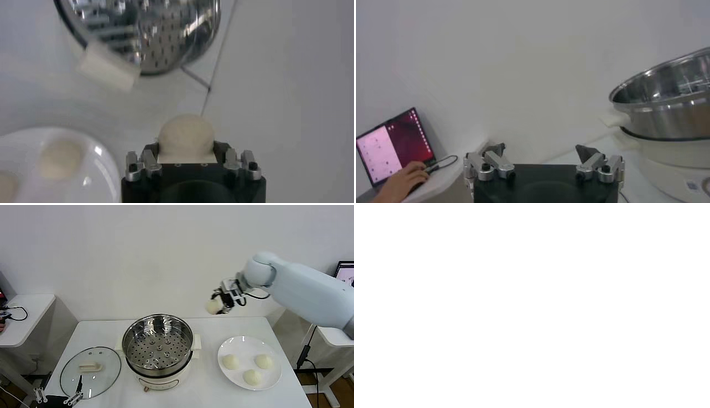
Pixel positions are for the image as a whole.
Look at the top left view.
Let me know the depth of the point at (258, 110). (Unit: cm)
61.4

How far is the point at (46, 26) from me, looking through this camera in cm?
38.8

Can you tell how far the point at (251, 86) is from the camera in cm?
61.6

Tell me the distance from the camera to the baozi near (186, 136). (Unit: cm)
21.9

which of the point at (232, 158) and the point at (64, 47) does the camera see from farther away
point at (64, 47)

